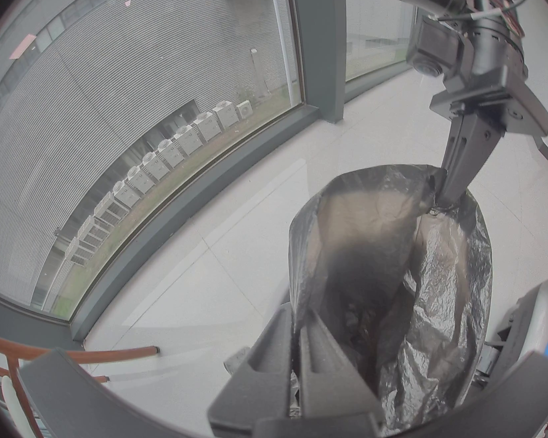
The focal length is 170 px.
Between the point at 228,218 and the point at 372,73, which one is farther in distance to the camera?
the point at 372,73

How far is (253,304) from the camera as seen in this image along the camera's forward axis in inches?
14.50

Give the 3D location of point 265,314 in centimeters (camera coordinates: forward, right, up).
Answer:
(35.3, -2.2, -21.0)

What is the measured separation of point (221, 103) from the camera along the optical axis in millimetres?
446

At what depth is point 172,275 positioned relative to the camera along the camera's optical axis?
446 millimetres

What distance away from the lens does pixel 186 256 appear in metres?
0.466

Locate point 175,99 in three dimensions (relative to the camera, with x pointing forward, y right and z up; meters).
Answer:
(0.358, -0.257, 0.304)

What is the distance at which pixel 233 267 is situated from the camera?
16.60 inches

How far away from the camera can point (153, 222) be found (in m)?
0.492

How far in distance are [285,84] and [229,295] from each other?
702 millimetres

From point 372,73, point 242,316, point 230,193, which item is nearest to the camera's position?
point 242,316

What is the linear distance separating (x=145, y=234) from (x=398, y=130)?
0.978 m

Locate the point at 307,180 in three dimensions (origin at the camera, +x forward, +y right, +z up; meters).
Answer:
(0.500, 0.097, 0.116)

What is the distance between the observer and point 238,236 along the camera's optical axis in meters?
0.461

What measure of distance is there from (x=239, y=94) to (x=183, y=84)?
0.575ft

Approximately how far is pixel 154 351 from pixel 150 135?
556 millimetres

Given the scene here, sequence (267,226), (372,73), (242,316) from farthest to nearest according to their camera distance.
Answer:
(372,73), (267,226), (242,316)

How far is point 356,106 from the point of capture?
641mm

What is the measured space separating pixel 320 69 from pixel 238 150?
40.5 cm

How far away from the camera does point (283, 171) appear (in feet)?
1.756

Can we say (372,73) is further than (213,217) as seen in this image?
Yes

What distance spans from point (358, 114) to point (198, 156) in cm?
65.1

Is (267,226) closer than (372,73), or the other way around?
(267,226)
